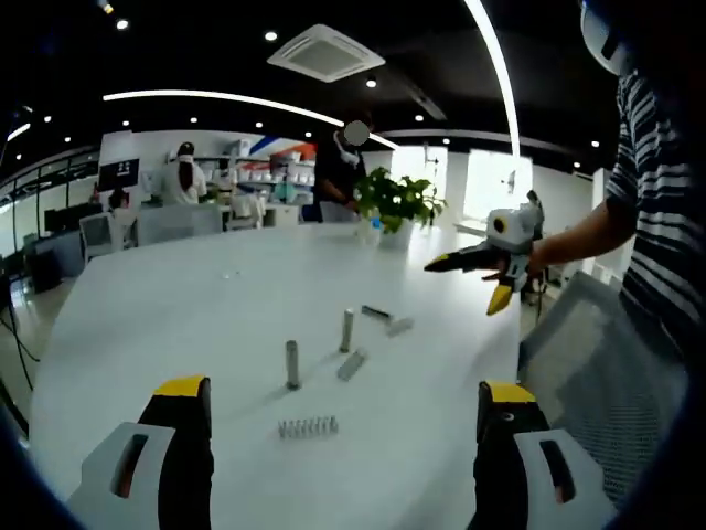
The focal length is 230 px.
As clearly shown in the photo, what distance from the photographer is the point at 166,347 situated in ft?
0.780

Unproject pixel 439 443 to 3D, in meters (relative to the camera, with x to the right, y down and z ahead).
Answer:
(0.085, 0.157, 0.162)

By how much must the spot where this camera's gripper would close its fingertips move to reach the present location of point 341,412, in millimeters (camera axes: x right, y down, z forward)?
(-10, 77, 84)

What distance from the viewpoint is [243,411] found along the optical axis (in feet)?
0.596

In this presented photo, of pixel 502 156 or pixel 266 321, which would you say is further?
pixel 502 156

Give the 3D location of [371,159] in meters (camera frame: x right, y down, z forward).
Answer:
(0.614, -3.051, 5.686)

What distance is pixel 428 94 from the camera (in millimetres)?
2892

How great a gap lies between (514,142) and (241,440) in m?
4.758

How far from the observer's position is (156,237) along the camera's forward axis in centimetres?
81.5

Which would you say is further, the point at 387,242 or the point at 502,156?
the point at 502,156

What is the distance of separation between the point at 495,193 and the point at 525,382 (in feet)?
15.969

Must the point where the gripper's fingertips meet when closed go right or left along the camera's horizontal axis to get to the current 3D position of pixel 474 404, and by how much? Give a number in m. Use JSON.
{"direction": "right", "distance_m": 0.139}

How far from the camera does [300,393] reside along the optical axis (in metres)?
0.219

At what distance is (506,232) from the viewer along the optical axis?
0.293 metres

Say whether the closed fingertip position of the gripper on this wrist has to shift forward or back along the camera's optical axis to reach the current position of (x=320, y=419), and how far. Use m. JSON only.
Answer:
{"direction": "forward", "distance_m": 0.072}

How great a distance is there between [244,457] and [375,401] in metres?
0.143

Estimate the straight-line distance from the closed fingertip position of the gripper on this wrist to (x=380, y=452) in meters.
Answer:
0.107

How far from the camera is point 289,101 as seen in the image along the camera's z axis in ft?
11.552

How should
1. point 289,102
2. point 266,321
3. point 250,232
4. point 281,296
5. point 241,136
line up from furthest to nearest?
1. point 241,136
2. point 289,102
3. point 250,232
4. point 281,296
5. point 266,321

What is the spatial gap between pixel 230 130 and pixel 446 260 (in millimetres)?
5485

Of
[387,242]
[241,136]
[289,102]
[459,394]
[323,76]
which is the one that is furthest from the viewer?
[241,136]

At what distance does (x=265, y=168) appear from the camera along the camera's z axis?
4.554m

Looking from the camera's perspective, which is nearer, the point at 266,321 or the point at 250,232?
the point at 266,321

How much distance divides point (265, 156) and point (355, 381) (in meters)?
5.359

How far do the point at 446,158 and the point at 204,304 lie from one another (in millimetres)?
5409

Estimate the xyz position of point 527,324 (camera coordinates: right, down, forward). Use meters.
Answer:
(1.795, 0.500, 1.785)

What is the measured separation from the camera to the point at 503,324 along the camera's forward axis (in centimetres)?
38.1
